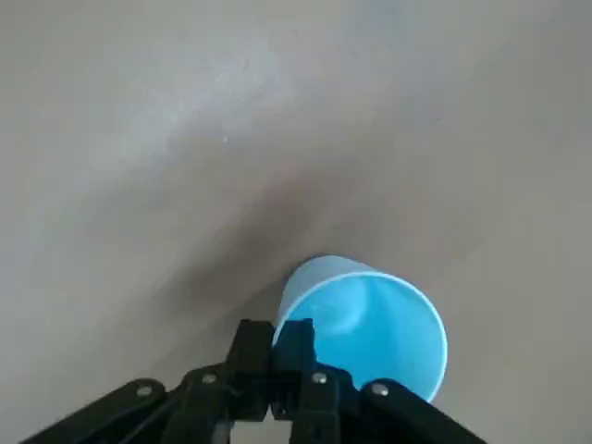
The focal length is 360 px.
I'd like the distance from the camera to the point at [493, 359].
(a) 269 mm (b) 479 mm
a
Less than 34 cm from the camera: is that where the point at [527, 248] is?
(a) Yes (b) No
a
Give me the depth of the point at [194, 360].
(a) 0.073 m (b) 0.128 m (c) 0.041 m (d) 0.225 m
d
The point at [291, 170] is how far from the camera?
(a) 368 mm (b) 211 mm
b
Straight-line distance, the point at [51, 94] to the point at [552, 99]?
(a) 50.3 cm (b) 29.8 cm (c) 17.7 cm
b
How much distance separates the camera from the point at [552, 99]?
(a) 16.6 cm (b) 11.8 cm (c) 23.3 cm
c
